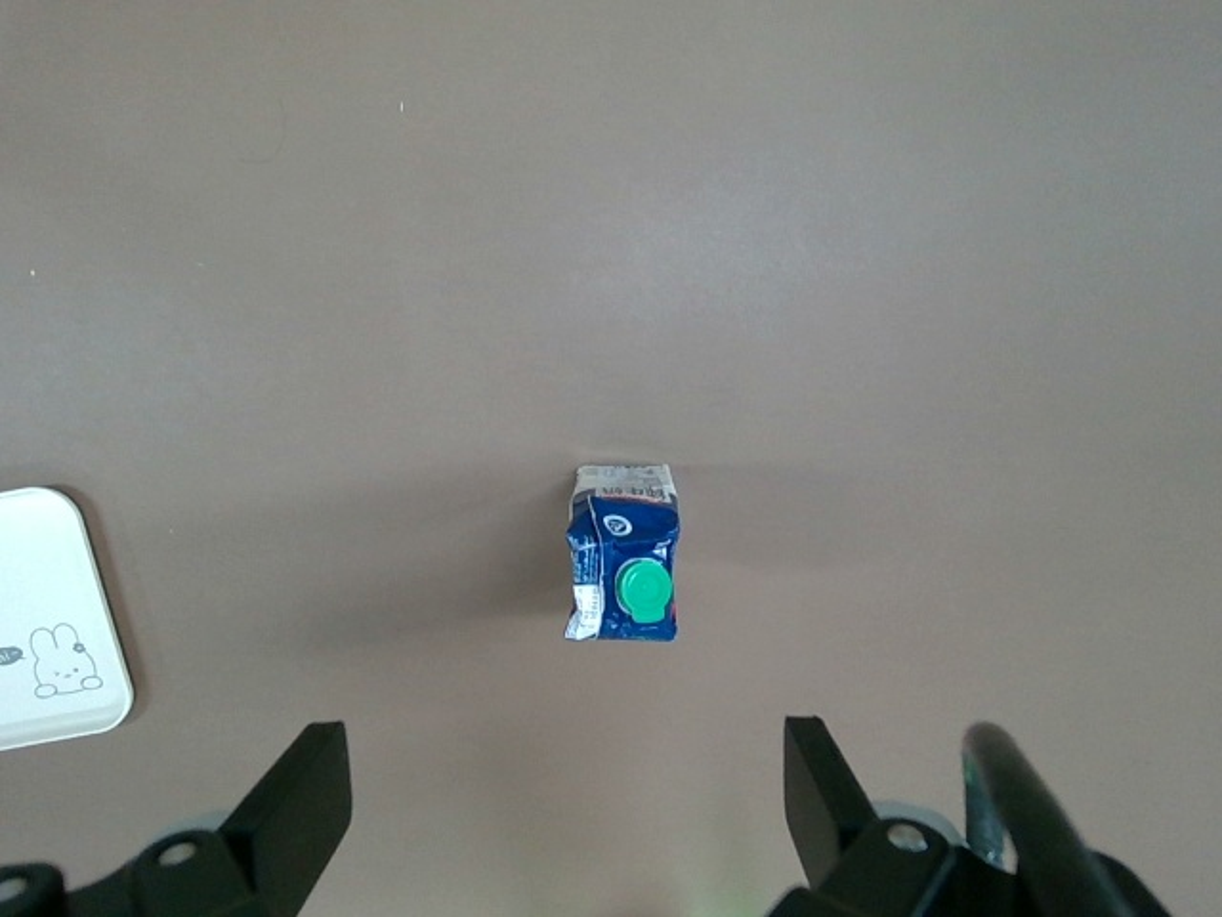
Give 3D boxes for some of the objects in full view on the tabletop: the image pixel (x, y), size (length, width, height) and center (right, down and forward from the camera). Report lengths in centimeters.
blue milk carton: [623, 530]; [7.5, 6.7, 20.6]; [1.0, 5.2, 51.6] cm

